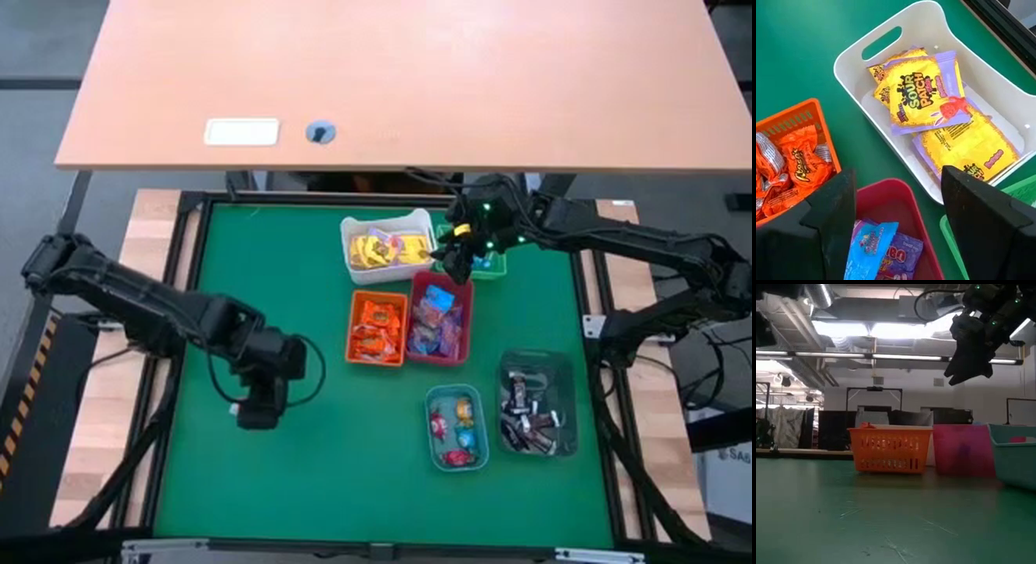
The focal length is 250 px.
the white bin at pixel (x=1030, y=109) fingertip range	19.1 cm
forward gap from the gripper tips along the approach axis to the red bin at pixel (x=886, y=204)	13.8 cm
